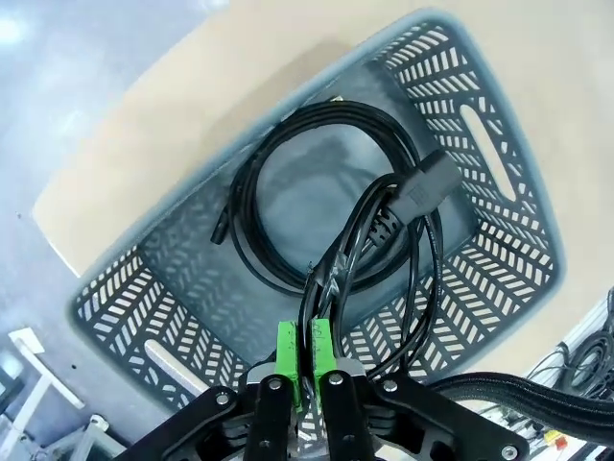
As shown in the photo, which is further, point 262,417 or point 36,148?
point 36,148

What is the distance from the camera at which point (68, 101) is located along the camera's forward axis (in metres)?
0.908

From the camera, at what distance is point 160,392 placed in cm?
21.8

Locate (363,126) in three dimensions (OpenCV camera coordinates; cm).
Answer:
(4.1, -9.9, 26.9)

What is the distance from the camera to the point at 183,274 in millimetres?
305

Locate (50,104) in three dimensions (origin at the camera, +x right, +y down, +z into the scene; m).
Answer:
(-0.927, -0.505, 0.894)

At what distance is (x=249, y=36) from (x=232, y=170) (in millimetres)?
114

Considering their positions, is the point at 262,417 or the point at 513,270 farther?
the point at 513,270

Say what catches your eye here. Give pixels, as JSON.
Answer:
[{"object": "black plug", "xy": [424, 185]}, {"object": "held cable", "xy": [369, 250]}]

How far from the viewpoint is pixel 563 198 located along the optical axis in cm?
33.3

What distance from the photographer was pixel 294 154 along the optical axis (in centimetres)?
28.1

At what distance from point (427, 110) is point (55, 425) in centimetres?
234.4

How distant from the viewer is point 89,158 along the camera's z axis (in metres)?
0.258

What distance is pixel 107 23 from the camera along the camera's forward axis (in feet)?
2.715

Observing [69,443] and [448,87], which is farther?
[69,443]

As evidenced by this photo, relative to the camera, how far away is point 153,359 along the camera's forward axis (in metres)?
0.234

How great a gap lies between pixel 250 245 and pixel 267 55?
161 mm

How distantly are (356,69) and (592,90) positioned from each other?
1.005ft
